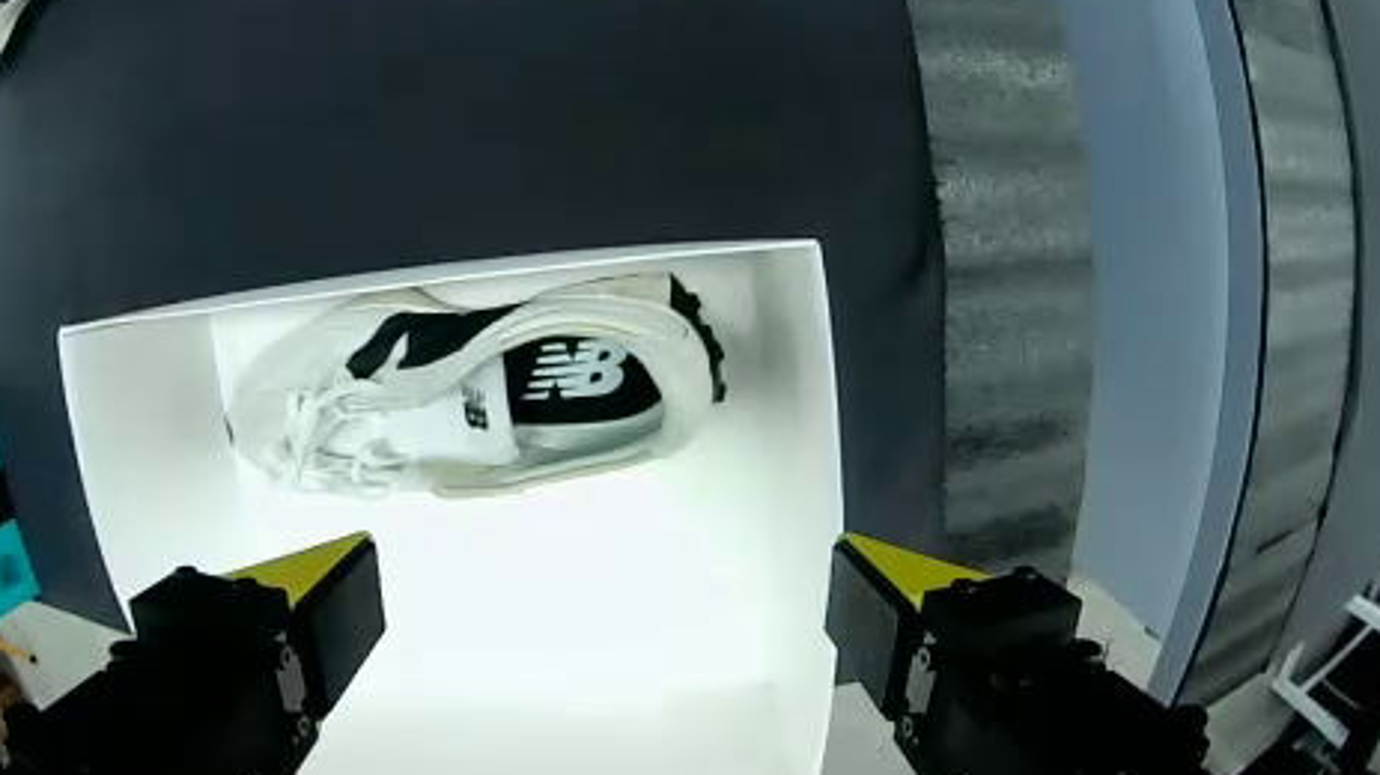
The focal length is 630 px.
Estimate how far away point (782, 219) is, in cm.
34.5
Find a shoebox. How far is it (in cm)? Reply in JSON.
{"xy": [597, 666], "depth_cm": 37.9}
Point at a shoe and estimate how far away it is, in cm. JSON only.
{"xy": [406, 388], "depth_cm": 29.1}
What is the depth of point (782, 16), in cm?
33.3
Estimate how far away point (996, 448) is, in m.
0.349
